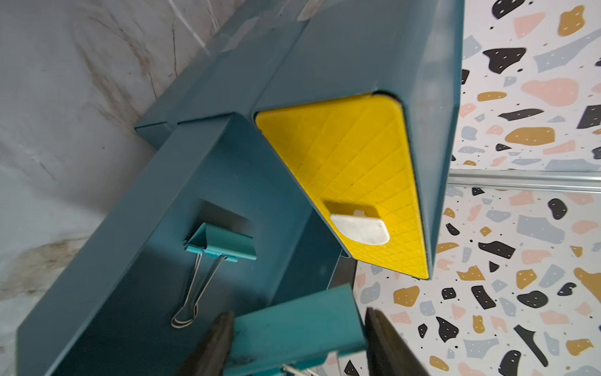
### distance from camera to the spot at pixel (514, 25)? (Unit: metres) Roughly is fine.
0.27 metres

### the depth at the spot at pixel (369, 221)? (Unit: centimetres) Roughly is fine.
13 centimetres

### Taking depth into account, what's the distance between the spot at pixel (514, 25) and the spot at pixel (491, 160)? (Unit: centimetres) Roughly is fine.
30 centimetres

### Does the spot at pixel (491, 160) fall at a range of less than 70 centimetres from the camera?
yes

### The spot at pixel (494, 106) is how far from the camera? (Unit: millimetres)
378 millimetres

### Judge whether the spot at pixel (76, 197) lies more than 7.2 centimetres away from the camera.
yes

